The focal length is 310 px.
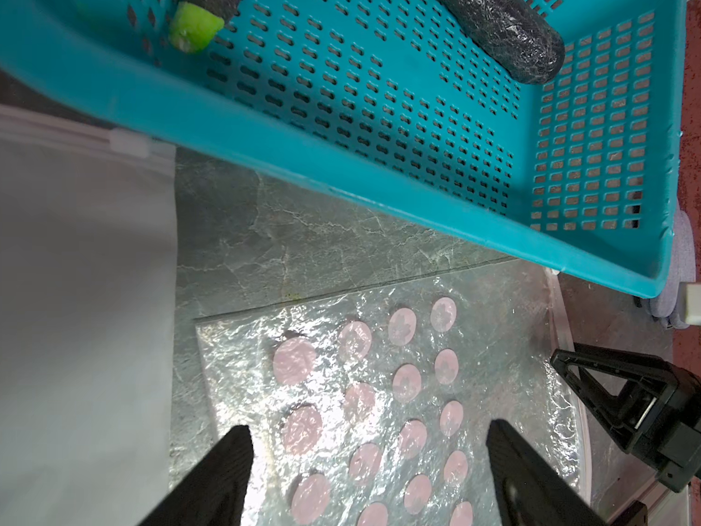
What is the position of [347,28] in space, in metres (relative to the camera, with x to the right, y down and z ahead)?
(-0.001, -0.144, 0.204)

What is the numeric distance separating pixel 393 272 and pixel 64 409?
0.601ft

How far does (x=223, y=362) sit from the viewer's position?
17.2 cm

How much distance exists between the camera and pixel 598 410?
0.251 meters

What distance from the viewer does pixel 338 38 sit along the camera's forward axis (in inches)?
7.99

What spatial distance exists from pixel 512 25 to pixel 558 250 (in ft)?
0.645

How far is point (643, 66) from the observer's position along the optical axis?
0.230 m

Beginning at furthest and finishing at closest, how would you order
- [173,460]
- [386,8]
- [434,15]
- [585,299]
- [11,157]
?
[585,299] → [434,15] → [386,8] → [173,460] → [11,157]

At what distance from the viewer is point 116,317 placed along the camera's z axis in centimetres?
15.3

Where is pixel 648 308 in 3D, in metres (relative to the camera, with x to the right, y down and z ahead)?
(0.410, 0.059, 0.401)

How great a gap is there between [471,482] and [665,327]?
0.418 meters

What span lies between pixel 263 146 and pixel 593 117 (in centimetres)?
29.9

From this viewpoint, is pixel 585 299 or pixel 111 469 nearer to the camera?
pixel 111 469

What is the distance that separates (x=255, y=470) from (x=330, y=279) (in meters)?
0.110

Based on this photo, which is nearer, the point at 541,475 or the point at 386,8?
the point at 541,475

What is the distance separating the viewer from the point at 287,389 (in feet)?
0.620

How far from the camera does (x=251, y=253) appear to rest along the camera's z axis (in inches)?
7.11

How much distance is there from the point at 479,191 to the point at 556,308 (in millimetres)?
160

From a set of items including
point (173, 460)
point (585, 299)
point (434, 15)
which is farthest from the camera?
point (585, 299)

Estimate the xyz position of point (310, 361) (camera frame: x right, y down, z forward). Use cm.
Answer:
(-2.4, 5.7, 19.6)

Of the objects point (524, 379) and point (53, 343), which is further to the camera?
point (524, 379)

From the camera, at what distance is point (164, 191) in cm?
16.1

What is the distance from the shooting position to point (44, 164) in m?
0.142
